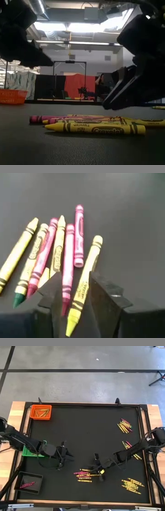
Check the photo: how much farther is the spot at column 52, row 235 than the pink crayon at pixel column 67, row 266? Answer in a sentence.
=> The extra depth of the spot at column 52, row 235 over the pink crayon at pixel column 67, row 266 is 2.0cm.
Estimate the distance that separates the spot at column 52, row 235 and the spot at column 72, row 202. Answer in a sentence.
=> The vector from the spot at column 52, row 235 to the spot at column 72, row 202 has a length of 6.7cm.
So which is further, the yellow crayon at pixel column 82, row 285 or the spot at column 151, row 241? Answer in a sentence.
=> For the yellow crayon at pixel column 82, row 285 versus the spot at column 151, row 241, the deeper object is the spot at column 151, row 241.
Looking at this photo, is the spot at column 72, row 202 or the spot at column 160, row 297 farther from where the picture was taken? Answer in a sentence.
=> Of the spot at column 72, row 202 and the spot at column 160, row 297, the more distant from the viewpoint is the spot at column 72, row 202.
